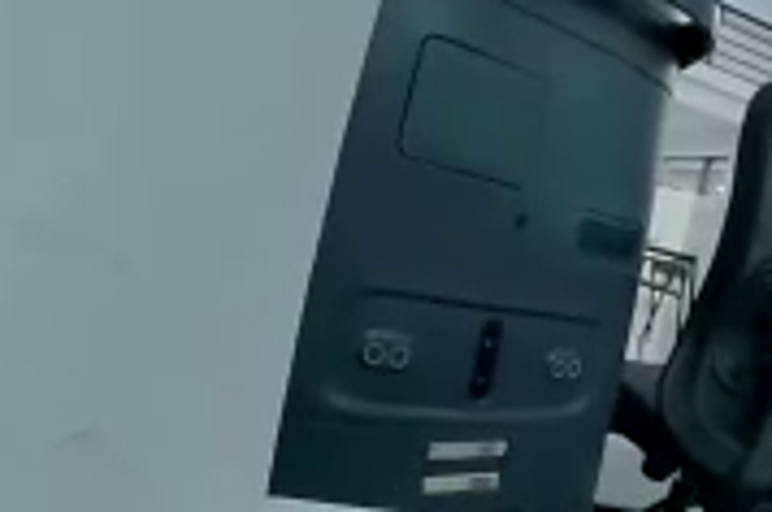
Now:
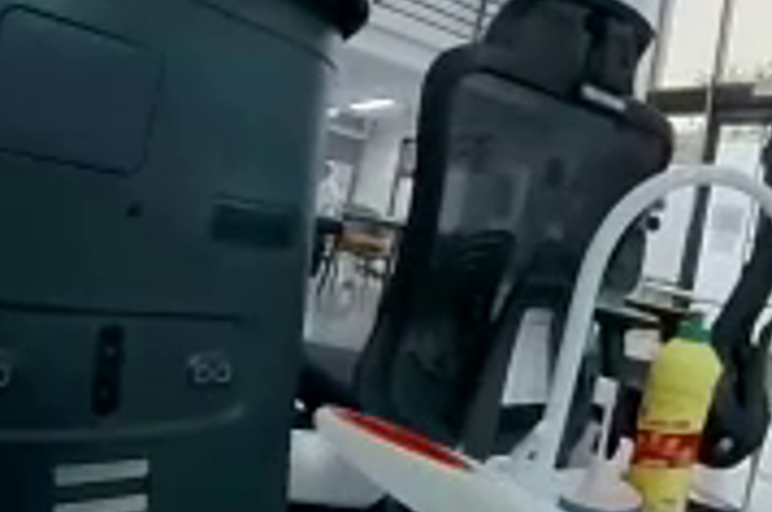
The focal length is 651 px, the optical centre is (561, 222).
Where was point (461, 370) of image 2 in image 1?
[756, 387]
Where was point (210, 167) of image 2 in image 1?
[578, 183]
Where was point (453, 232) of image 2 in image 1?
[761, 254]
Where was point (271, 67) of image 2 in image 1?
[626, 95]
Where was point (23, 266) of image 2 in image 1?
[427, 264]
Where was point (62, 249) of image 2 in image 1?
[460, 250]
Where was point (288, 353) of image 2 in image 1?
[618, 358]
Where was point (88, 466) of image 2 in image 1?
[458, 443]
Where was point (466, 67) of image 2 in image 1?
out of view
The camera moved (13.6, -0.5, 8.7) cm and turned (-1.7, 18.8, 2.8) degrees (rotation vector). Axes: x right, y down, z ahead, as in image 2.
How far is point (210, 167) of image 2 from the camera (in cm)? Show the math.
Match in image 1: (578, 183)
Lens distortion: too large to triangulate
Depth ≈ 61.6 cm
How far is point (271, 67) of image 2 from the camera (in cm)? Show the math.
Match in image 1: (626, 95)
Lens distortion: too large to triangulate
Depth ≈ 66.6 cm
